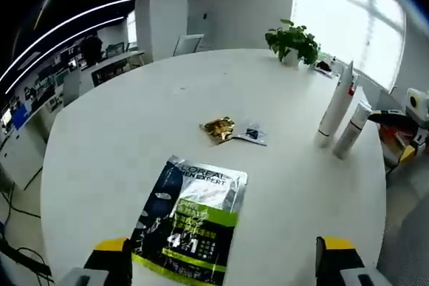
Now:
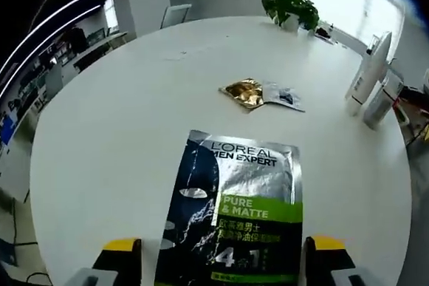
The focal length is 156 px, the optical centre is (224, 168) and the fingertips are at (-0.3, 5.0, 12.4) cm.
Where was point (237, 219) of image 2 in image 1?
[186, 216]
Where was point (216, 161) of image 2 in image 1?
[182, 178]
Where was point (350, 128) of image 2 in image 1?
[312, 159]
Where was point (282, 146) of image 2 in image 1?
[234, 172]
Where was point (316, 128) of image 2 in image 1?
[272, 159]
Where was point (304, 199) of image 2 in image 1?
[242, 211]
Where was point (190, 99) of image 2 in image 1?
[177, 131]
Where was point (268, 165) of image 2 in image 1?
[218, 184]
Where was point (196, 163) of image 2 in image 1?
[169, 178]
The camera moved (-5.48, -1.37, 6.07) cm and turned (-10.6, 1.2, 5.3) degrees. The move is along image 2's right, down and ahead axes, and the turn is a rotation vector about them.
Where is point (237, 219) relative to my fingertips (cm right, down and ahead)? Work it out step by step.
Same point in image 1: (186, 216)
Lens distortion: small
Without the rotation = (186, 216) rotated by (10.6, -1.2, -5.3) degrees = (187, 189)
Shift in x = 187 - 237 = -50 px
Pixels from centre = 187 - 224 = -37 px
Depth = (focal length × move right - pixels from centre × move ahead) / shift = (156 × (-5.48) - (-37) × 6.07) / (-50) = (-854.88 - (-224.59)) / (-50) = -630.29 / (-50) = 12.6 cm
Right of the camera = (x - centre x) × depth / focal length = (237 - 224) × 12.6 / 156 = 1.0 cm
Down from the camera = (y - centre y) × depth / focal length = (219 - 168) × 12.6 / 156 = 4.1 cm
Offset = (right, down, depth) - fingertips = (1.0, 4.1, 12.6) - (-0.3, 5.0, 12.4) = (1.3, -0.9, 0.2) cm
Would closing now pinch that exact spot? yes
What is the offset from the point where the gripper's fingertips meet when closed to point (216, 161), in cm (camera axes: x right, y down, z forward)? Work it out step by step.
Same point in image 1: (182, 178)
Lens distortion: small
Without the rotation = (182, 178) rotated by (10.6, -1.2, -5.3) degrees = (178, 153)
Shift in x = 178 - 216 = -38 px
Pixels from centre = 178 - 224 = -46 px
Depth = (focal length × move right - pixels from centre × move ahead) / shift = (156 × (-5.48) - (-46) × 6.07) / (-38) = (-854.88 - (-279.22)) / (-38) = -575.66 / (-38) = 15.1 cm
Right of the camera = (x - centre x) × depth / focal length = (216 - 224) × 15.1 / 156 = -0.8 cm
Down from the camera = (y - centre y) × depth / focal length = (161 - 168) × 15.1 / 156 = -0.7 cm
Offset = (right, down, depth) - fingertips = (-0.8, -0.7, 15.1) - (-0.3, 5.0, 12.4) = (-0.5, -5.7, 2.7) cm
Would closing now pinch that exact spot? no
